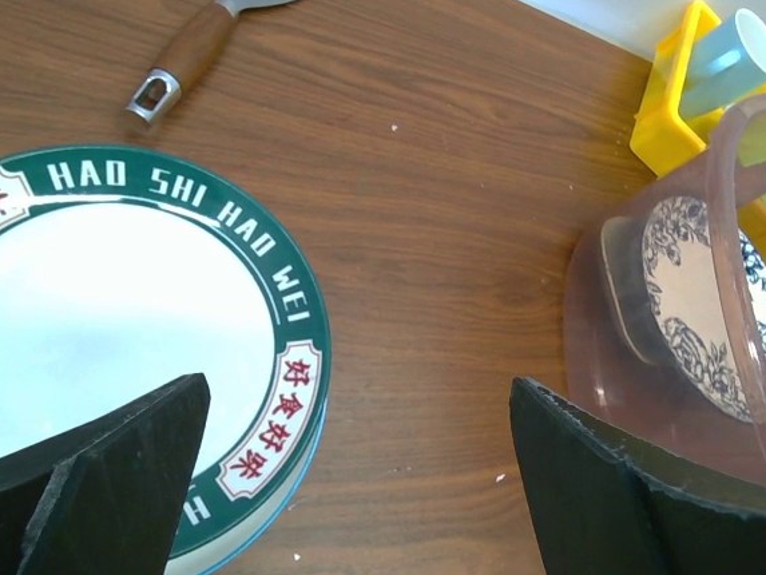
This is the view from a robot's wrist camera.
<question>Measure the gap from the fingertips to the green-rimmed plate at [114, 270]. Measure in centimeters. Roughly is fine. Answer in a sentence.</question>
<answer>The distance separating the green-rimmed plate at [114, 270] from the fingertips is 18 cm.</answer>
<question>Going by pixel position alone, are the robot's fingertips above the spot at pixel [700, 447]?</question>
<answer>Yes.</answer>
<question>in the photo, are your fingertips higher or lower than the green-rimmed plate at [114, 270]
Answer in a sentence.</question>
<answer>In the photo, the fingertips appear lower than the green-rimmed plate at [114, 270].</answer>
